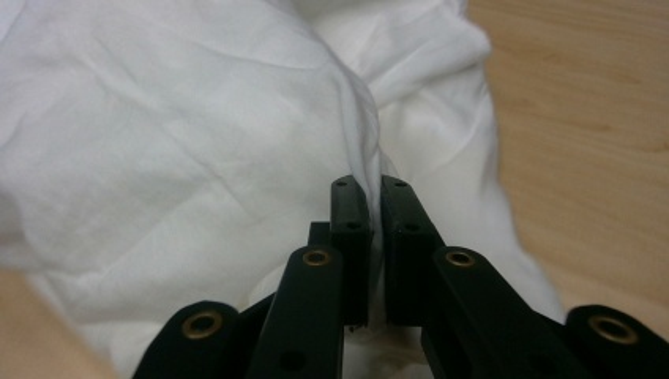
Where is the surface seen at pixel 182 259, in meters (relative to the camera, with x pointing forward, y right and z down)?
(0.146, -0.065, 0.030)

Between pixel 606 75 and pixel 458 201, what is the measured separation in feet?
0.607

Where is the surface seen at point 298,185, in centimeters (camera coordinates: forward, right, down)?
(16.4, -1.7, -0.2)

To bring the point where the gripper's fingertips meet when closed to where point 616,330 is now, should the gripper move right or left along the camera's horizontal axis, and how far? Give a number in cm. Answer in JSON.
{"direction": "right", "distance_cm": 3.7}

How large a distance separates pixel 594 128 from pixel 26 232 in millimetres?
332

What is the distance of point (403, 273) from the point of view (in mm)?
80

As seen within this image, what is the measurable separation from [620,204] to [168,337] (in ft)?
0.770

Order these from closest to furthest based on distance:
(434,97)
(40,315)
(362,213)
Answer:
(362,213) < (40,315) < (434,97)

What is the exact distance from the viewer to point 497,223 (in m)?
0.164

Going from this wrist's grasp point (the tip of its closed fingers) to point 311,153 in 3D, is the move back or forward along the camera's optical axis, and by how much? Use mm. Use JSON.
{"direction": "forward", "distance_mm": 53}

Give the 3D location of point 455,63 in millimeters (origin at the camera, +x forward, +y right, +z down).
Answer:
(216, 77, -79)

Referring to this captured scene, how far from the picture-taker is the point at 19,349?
14.8cm

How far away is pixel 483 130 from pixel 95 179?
206 millimetres

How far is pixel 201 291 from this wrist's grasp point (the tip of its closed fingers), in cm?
7.7

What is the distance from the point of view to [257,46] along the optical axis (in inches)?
8.00

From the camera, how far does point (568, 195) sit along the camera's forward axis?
19.8 centimetres

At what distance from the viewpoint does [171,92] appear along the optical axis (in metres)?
0.204

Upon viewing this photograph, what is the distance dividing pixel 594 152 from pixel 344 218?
208mm

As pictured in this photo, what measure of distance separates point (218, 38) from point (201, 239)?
0.421 ft

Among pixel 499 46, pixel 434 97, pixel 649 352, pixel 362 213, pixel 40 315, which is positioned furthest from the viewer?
pixel 499 46

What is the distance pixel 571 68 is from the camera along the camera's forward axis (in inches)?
10.07

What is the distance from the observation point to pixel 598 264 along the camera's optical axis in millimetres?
175

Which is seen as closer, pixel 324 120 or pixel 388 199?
pixel 388 199

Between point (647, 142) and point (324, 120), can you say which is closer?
point (324, 120)

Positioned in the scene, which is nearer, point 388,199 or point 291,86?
point 388,199

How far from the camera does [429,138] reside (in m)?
0.186

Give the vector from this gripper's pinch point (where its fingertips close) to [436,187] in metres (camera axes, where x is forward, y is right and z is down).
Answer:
(0.059, 0.042, -0.008)
